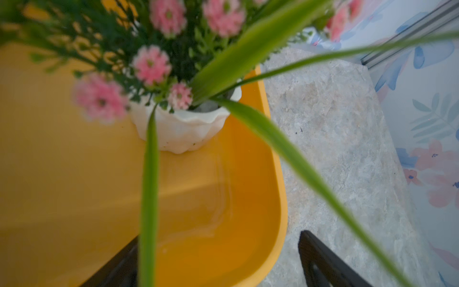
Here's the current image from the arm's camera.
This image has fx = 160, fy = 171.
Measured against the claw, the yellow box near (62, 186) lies left.
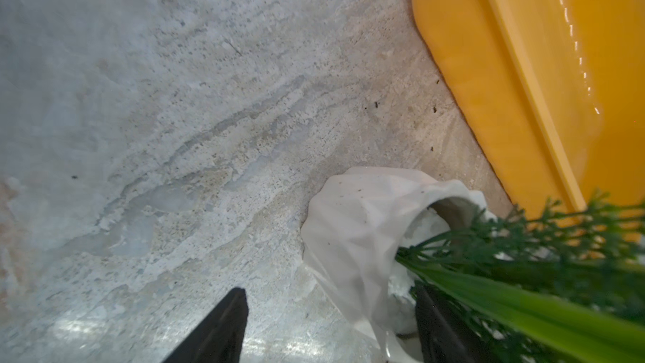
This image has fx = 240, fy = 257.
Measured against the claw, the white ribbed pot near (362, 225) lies right.
